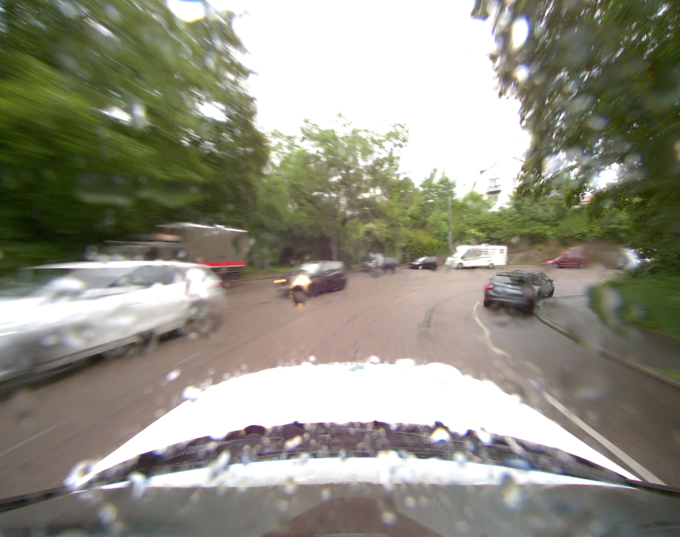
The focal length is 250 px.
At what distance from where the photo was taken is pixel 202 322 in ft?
18.6

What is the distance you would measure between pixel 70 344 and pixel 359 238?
31.2 metres

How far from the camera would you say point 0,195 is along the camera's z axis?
9.21 meters

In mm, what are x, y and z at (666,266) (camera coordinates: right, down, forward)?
(14639, -35, 11578)

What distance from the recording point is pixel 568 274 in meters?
26.3

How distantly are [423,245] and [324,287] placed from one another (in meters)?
24.9

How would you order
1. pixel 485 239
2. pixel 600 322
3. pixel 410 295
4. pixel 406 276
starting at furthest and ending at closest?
pixel 485 239 > pixel 406 276 > pixel 410 295 > pixel 600 322

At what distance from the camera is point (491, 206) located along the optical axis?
149 ft

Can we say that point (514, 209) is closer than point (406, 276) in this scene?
No

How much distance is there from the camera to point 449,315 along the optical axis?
8.08 metres

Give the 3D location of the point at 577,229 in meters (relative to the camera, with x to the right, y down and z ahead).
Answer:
(32.06, -5.09, 35.07)

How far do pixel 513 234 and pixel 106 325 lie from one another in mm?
42601

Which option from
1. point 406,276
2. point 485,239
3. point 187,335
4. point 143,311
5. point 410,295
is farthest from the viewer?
point 485,239

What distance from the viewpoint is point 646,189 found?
20.2 feet

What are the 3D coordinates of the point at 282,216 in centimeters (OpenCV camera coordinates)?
(-762, -607, 3094)

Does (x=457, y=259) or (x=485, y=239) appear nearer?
(x=457, y=259)

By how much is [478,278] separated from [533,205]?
24.6 metres

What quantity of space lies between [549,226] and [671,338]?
38712mm

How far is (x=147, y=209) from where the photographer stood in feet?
60.0

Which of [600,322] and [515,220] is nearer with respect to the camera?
[600,322]

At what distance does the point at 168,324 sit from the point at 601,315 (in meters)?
12.1

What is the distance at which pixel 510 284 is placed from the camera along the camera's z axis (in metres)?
9.47

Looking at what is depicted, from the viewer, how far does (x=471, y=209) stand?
4247 cm
